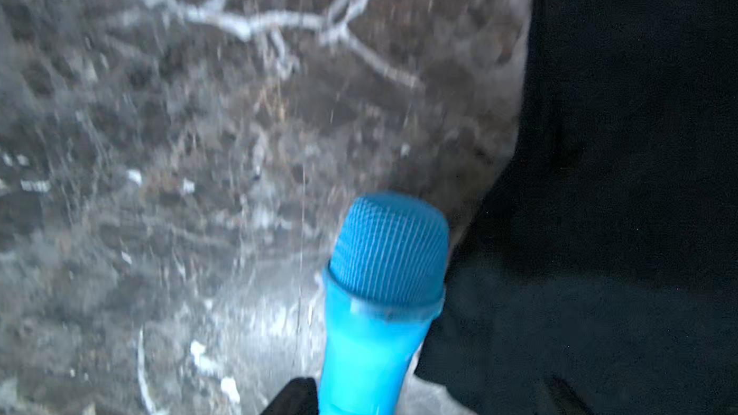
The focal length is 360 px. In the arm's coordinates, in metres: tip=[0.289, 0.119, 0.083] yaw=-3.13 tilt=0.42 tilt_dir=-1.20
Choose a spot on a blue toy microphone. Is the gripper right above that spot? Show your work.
Blue toy microphone: at (385, 275)
Going straight down, the gripper lands at: (437, 327)
Gap right in the image ≈ -0.017 m
Gap up in the image ≈ 0.020 m
Image right, in the arm's axes = (cos(yaw), sin(yaw)) = (cos(-3.13), sin(-3.13)) = (-1.000, -0.012)
Image up, in the arm's axes = (-sin(yaw), cos(yaw)) = (0.012, -1.000)
Move = gap right * image right + gap up * image up = -0.017 * (-1.000, -0.012) + 0.020 * (0.012, -1.000) = (0.017, -0.020) m
Goal = tip + move = (0.289, 0.119) + (0.017, -0.020) = (0.306, 0.099) m
Distance to move = sqrt(0.017^2 + (-0.020)^2) = 0.026 m
Lined up (within 0.02 m)? 0.026 >= 0.02, so no
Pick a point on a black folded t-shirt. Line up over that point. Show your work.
Black folded t-shirt: at (715, 136)
Going straight down, the gripper lands at: (437, 327)
Gap right in the image ≈ 0.104 m
Gap up in the image ≈ 0.067 m
Image right, in the arm's axes = (cos(yaw), sin(yaw)) = (cos(-3.13), sin(-3.13)) = (-1.000, -0.012)
Image up, in the arm's axes = (-sin(yaw), cos(yaw)) = (0.012, -1.000)
Move = gap right * image right + gap up * image up = 0.104 * (-1.000, -0.012) + 0.067 * (0.012, -1.000) = (-0.103, -0.068) m
Goal = tip + move = (0.289, 0.119) + (-0.103, -0.068) = (0.186, 0.051) m
Distance to move = sqrt((-0.103)^2 + (-0.068)^2) = 0.123 m
Lined up before moving (within 0.02 m)? 0.123 >= 0.02, so no
